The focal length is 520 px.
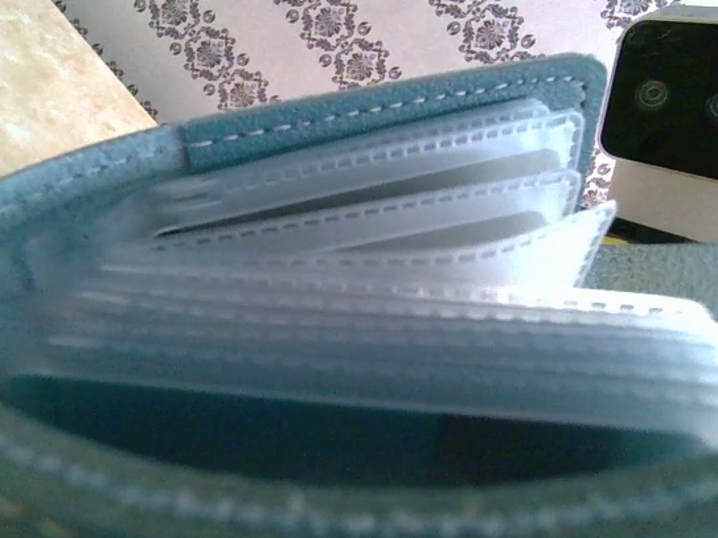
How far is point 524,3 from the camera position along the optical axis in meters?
0.552

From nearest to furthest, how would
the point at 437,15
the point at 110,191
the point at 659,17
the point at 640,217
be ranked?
1. the point at 110,191
2. the point at 659,17
3. the point at 640,217
4. the point at 437,15

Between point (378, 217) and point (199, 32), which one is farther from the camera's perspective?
point (199, 32)

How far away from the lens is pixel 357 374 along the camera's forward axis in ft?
0.202

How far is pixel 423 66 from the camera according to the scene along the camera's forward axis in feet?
1.926

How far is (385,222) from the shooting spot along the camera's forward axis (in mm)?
76

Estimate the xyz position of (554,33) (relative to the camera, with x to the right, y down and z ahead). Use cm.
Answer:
(21.1, -25.4, 56.5)

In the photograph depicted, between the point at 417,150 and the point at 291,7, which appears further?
the point at 291,7

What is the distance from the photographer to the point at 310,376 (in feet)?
0.201

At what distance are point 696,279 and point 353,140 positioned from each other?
103 millimetres

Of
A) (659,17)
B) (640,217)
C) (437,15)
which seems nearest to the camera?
(659,17)

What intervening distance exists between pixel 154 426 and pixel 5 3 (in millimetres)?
548

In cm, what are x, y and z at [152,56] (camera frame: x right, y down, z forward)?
(-24.6, -25.4, 59.8)

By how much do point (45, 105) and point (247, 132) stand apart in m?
0.442

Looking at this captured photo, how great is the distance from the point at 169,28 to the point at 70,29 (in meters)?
0.113

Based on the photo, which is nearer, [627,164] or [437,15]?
[627,164]

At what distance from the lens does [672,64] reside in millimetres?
151

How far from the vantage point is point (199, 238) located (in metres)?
0.072

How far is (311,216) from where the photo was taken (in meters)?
0.074

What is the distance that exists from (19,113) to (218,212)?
0.418 metres

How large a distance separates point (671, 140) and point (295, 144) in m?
0.134

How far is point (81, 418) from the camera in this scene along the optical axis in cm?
6.0

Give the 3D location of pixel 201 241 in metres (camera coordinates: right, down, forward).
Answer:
(-0.022, -0.004, 0.072)
